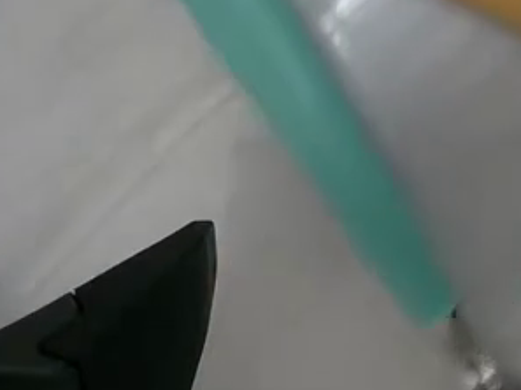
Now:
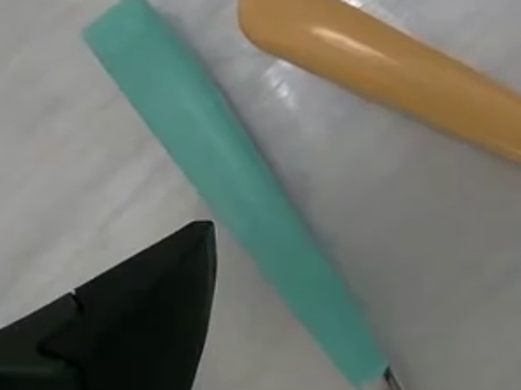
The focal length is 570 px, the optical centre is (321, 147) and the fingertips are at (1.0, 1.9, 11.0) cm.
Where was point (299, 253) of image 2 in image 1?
[365, 178]
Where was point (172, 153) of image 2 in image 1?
[234, 70]
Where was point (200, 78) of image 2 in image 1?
out of view
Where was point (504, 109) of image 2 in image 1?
out of view
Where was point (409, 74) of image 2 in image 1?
out of view
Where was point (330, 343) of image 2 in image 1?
[395, 276]
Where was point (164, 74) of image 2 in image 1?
out of view
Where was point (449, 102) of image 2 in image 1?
out of view
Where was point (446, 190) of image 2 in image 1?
out of view
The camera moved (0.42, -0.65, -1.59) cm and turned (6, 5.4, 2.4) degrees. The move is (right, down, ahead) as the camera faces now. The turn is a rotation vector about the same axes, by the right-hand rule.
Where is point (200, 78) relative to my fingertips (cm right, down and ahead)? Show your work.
Match in image 1: out of view, so can't triangulate
Depth: about 14.4 cm
Right of the camera = (x - centre x) * depth / focal length = (200 - 321) * 14.4 / 570 = -3.1 cm
Down from the camera = (y - centre y) * depth / focal length = (78 - 147) * 14.4 / 570 = -1.7 cm
Offset = (right, down, depth) - fingertips = (-3.1, -1.7, 14.4) - (1.0, 1.9, 11.0) = (-4.1, -3.6, 3.4) cm
Between the fingers? no
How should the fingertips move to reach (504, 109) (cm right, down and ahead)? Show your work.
Match in image 1: out of view, so can't triangulate
Depth: about 13.6 cm
Right of the camera = (x - centre x) * depth / focal length = (504 - 321) * 13.6 / 570 = 4.4 cm
Down from the camera = (y - centre y) * depth / focal length = (109 - 147) * 13.6 / 570 = -0.9 cm
Offset = (right, down, depth) - fingertips = (4.4, -0.9, 13.6) - (1.0, 1.9, 11.0) = (3.4, -2.8, 2.6) cm
Between the fingers? no
